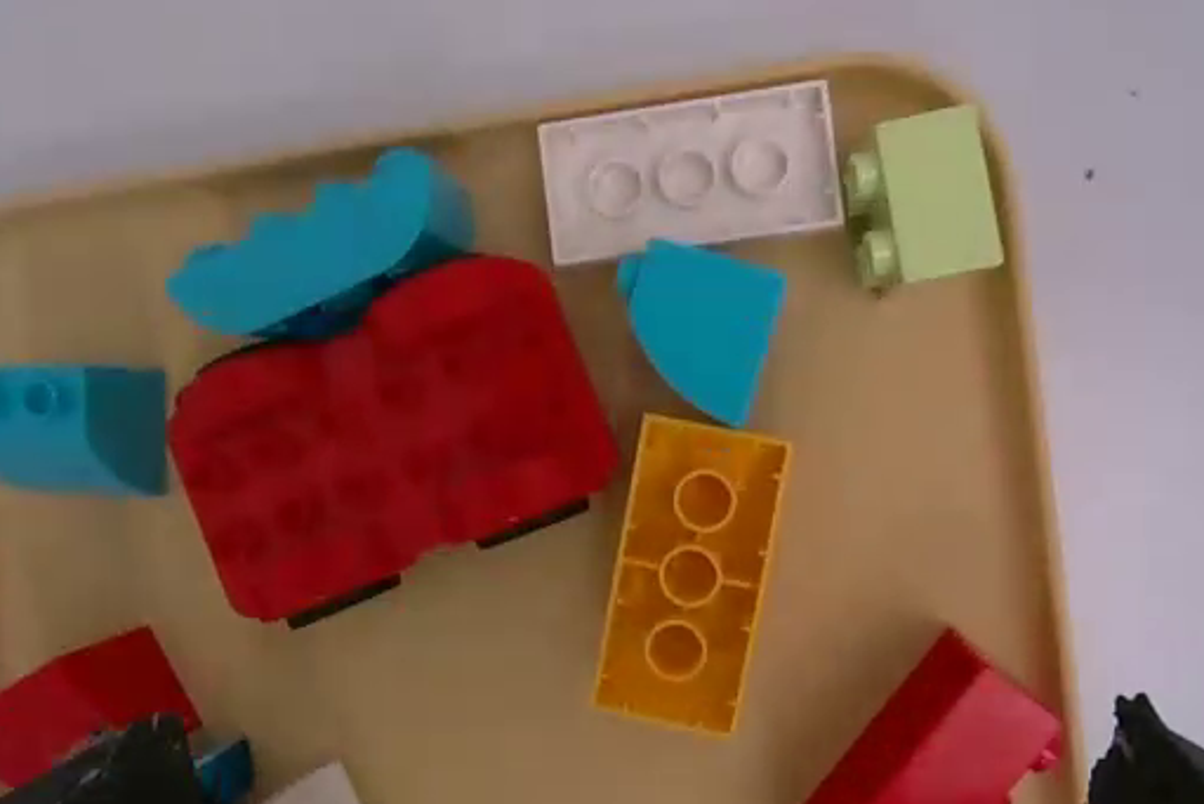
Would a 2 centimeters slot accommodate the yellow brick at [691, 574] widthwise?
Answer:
no
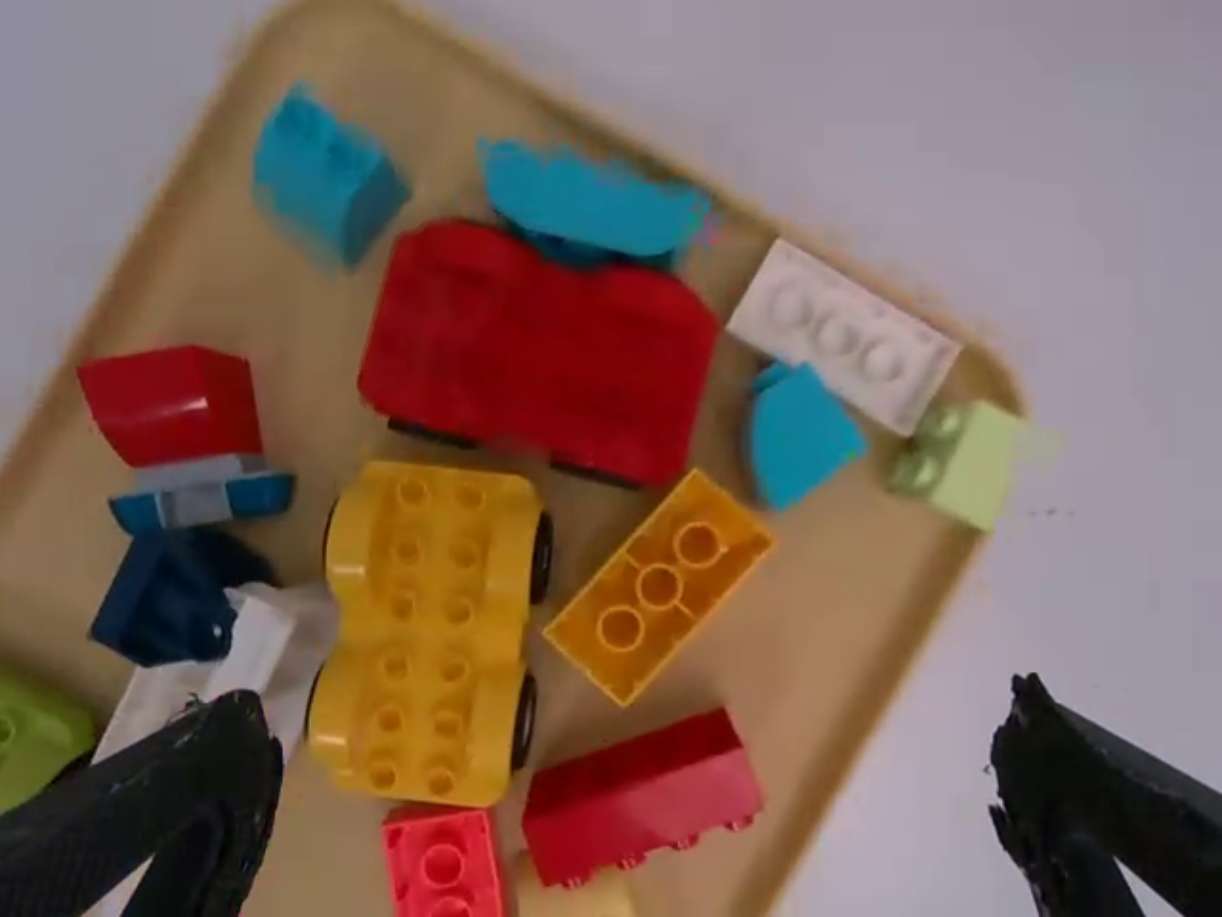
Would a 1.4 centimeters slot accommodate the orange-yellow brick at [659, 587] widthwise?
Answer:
no
